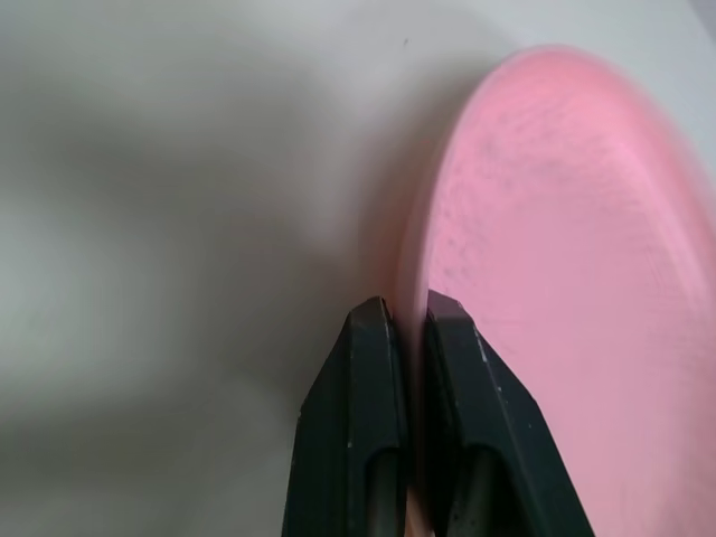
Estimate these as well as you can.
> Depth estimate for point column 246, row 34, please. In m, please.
0.109 m
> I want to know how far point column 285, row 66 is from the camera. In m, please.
0.113 m
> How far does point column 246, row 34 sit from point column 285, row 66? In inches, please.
0.5 in
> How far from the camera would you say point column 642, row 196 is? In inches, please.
7.4 in
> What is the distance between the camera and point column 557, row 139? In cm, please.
15.5 cm
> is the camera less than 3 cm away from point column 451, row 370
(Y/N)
N
